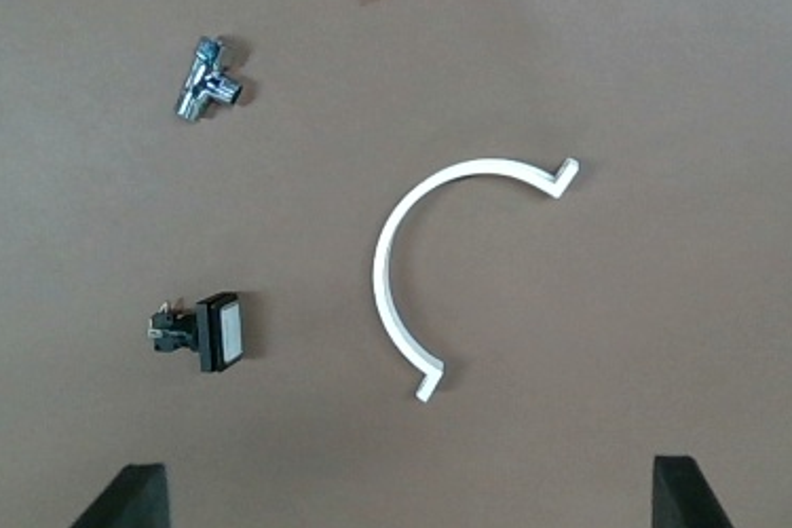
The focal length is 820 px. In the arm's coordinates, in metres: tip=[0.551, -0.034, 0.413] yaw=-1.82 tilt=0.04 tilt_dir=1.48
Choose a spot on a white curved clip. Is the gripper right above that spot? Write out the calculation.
White curved clip: at (552, 184)
Where the gripper would land: (478, 199)
Error right in the picture ≈ 0.051 m
Error up in the picture ≈ 0.011 m
Picture right, in the arm's axes = (cos(yaw), sin(yaw)) = (cos(-1.82), sin(-1.82)) = (-0.247, -0.969)
Picture up, in the arm's axes = (-sin(yaw), cos(yaw)) = (0.969, -0.247)
Move = error right × picture right + error up × picture up = 0.051 × (-0.247, -0.969) + 0.011 × (0.969, -0.247) = (-0.002, -0.052) m
Goal = tip + move = (0.551, -0.034) + (-0.002, -0.052) = (0.549, -0.086) m
Distance to move = √((-0.002)² + (-0.052)²) = 0.052 m
Lined up (within 0.02 m)? 0.052 ≥ 0.02, so no
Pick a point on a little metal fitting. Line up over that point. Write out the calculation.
Little metal fitting: at (210, 85)
Where the gripper would land: (478, 199)
Error right in the picture ≈ -0.183 m
Error up in the picture ≈ 0.084 m
Picture right, in the arm's axes = (cos(yaw), sin(yaw)) = (cos(-1.82), sin(-1.82)) = (-0.247, -0.969)
Picture up, in the arm's axes = (-sin(yaw), cos(yaw)) = (0.969, -0.247)
Move = error right × picture right + error up × picture up = -0.183 × (-0.247, -0.969) + 0.084 × (0.969, -0.247) = (0.127, 0.157) m
Goal = tip + move = (0.551, -0.034) + (0.127, 0.157) = (0.678, 0.123) m
Distance to move = √(0.127² + 0.157²) = 0.202 m
Already lined up (within 0.02 m)? 0.202 ≥ 0.02, so no
